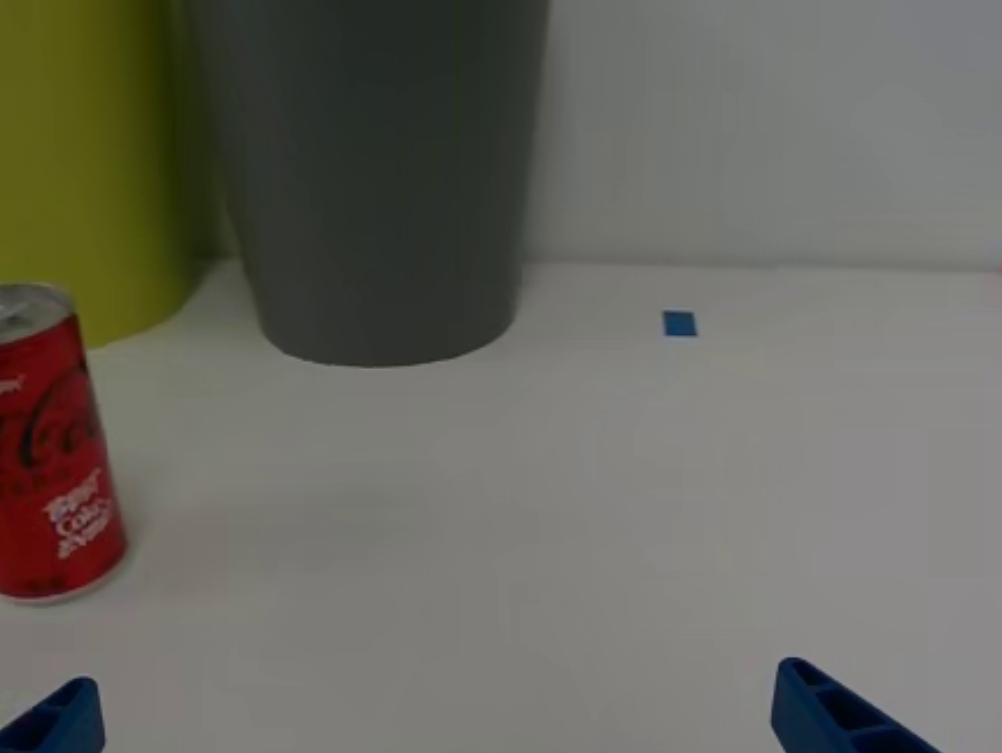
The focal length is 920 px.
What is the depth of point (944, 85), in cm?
55.6
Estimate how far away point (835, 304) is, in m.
0.560
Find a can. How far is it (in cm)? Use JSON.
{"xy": [17, 444], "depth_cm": 29.1}
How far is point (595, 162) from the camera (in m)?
0.606
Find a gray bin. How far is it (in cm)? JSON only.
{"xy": [371, 115], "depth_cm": 42.0}
